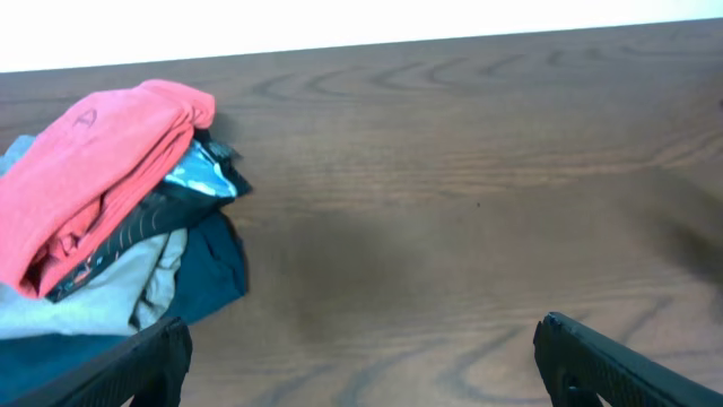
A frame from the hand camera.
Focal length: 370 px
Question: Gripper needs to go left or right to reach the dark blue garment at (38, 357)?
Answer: From what I can see, left.

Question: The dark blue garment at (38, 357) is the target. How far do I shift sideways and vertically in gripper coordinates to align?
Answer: It's 0.301 m to the left and 0.204 m down in the gripper's frame.

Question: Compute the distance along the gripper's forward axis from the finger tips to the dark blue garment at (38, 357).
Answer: 0.168 m.

